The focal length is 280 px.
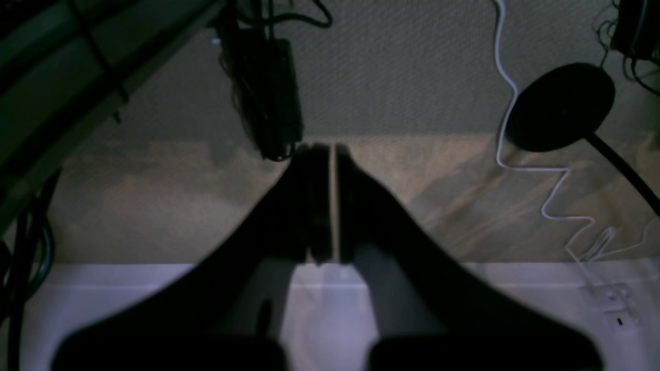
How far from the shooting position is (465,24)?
0.523 meters

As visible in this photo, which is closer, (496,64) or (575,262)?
(496,64)

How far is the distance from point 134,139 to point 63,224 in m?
0.532

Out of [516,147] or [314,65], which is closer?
[314,65]

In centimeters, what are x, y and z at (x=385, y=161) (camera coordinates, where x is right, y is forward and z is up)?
(14.7, 75.1, 6.5)

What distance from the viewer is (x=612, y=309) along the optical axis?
1.067 m

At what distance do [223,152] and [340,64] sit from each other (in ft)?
1.319

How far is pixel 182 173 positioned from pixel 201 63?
0.348 metres

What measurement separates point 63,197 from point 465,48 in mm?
1186

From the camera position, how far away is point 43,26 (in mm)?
123

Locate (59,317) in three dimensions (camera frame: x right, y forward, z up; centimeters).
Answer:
(-105.0, 107.5, -51.0)

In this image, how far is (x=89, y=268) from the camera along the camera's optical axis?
117.3cm

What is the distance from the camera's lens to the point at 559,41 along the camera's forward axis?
0.548 m

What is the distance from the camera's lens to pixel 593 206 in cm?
90.8

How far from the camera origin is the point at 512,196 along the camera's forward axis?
86.1 centimetres

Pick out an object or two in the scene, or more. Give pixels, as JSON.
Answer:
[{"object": "white cable", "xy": [516, 93]}]

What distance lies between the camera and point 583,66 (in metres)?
0.568

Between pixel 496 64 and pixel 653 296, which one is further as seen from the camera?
pixel 653 296
